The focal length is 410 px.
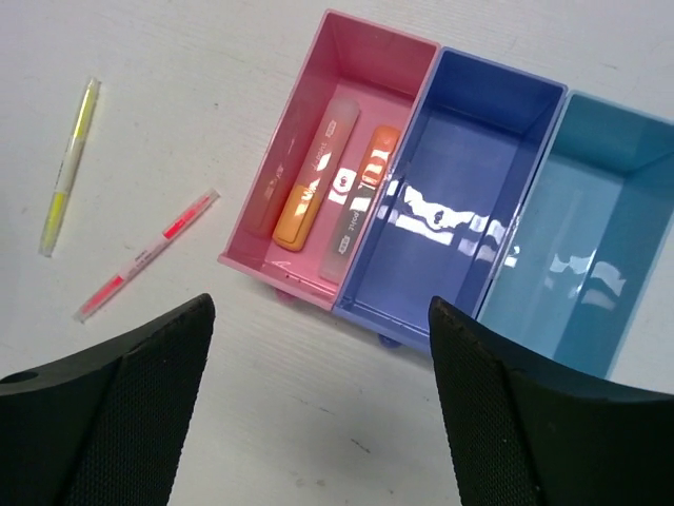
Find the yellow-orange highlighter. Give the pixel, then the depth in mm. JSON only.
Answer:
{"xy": [314, 174], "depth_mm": 298}

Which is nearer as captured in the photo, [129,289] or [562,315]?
[562,315]

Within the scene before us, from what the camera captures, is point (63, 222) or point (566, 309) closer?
point (566, 309)

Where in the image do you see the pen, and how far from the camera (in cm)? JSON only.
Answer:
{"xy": [147, 253], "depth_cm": 32.1}

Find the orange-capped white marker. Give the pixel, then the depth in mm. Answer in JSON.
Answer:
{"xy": [360, 202], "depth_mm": 292}

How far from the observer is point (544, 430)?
6.7 centimetres

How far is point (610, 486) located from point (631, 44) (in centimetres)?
34.3

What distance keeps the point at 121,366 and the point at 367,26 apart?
235 millimetres

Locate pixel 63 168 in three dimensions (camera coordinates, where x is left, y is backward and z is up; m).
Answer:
(0.230, -0.344, 0.077)

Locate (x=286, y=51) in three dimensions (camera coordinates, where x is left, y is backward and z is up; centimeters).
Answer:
(4.0, -32.5, 16.5)

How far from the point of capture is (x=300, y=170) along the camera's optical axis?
302 millimetres

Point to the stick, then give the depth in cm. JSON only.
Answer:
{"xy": [68, 167], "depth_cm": 34.3}

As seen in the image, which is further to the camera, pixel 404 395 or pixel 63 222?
pixel 63 222

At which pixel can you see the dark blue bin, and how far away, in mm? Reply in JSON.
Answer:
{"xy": [463, 211], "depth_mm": 294}

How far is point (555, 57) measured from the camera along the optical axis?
0.297m

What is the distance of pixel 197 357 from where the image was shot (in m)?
0.133

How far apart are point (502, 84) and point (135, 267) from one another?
291mm

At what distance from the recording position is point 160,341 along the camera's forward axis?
4.17 inches

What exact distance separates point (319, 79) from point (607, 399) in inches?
10.30

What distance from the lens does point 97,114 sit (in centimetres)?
34.5

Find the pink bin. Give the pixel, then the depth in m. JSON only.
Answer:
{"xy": [276, 169], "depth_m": 0.268}

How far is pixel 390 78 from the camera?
0.963 ft

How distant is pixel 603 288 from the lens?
252 mm
